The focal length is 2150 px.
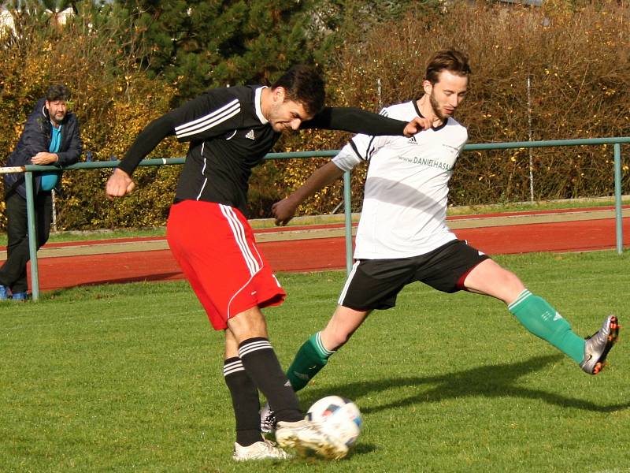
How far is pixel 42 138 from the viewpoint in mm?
22844

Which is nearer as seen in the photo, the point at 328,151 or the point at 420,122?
the point at 420,122

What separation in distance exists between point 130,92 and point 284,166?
4527mm

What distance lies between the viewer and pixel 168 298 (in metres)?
23.3

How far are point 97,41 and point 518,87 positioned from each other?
9.93 m

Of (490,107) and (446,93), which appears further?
(490,107)

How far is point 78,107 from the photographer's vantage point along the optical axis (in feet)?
140

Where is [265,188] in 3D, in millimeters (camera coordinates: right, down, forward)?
(-1033, -1017, 45156)

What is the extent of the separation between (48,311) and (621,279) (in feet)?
19.9

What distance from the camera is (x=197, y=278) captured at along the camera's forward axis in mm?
9820

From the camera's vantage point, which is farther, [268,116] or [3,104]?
[3,104]

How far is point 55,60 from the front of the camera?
4481 centimetres

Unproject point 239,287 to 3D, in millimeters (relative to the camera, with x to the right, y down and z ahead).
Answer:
(-336, 225, 9516)

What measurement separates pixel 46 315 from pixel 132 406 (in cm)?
862

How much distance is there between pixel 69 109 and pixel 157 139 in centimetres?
1439

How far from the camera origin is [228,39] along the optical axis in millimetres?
52687

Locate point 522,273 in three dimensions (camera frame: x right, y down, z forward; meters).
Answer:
(2.41, 0.43, 24.95)

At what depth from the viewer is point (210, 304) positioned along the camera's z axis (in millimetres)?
9797

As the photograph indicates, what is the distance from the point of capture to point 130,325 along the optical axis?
1930cm

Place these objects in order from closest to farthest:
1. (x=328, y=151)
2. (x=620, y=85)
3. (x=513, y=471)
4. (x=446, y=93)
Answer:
(x=513, y=471), (x=446, y=93), (x=328, y=151), (x=620, y=85)

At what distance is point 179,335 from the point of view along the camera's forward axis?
18.1 m

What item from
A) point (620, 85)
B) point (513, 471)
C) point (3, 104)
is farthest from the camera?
point (620, 85)

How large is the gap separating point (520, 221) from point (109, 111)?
8756 millimetres
